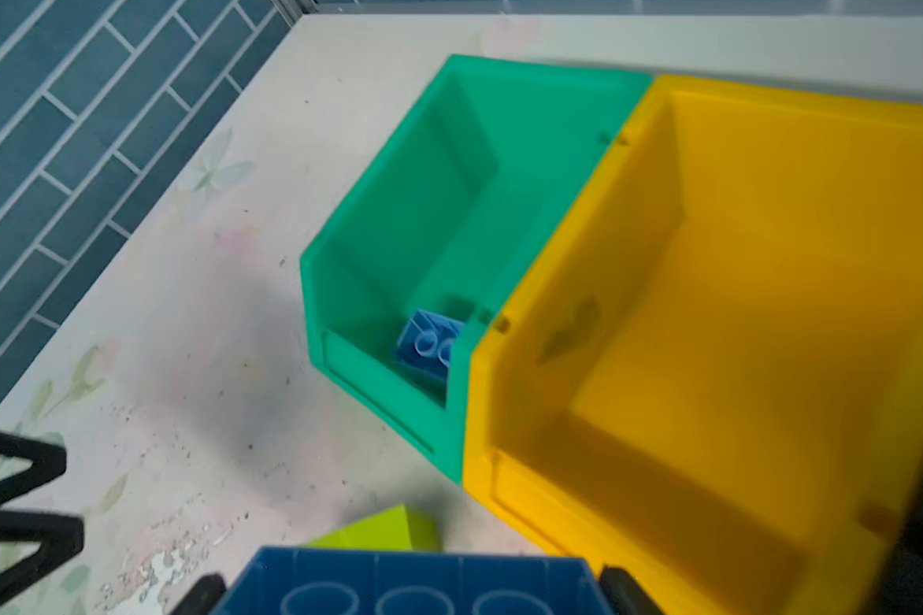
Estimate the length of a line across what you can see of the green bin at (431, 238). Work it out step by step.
Physical span ≈ 18.4 cm
Edges: (364, 404), (526, 64)
Span in the image = sqrt((526 - 364)^2 + (404 - 64)^2) = 377 px
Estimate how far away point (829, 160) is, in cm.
19.8
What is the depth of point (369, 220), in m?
0.296
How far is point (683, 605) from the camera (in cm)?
16.9
